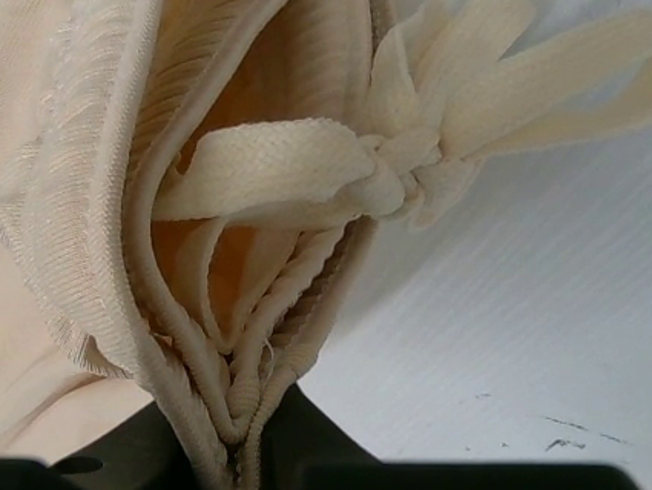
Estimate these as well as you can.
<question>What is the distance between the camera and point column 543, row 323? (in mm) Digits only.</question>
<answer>220</answer>
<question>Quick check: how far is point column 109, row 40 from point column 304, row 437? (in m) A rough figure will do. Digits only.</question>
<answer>0.07</answer>
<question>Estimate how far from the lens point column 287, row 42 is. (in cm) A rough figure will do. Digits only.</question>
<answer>16</answer>
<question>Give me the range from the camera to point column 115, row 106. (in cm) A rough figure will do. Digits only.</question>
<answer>9</answer>
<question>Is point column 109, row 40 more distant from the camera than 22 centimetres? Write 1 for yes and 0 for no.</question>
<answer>0</answer>
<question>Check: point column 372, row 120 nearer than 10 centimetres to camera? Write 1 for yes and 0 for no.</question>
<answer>0</answer>
